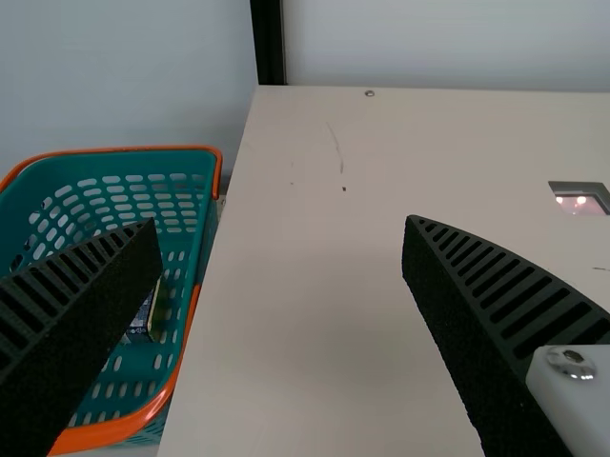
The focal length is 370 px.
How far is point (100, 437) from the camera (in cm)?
26.5
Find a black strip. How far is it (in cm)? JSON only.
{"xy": [268, 29], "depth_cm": 50.7}
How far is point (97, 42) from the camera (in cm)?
57.1
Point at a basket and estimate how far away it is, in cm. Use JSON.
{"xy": [64, 197], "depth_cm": 54.7}
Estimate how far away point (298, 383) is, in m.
0.275
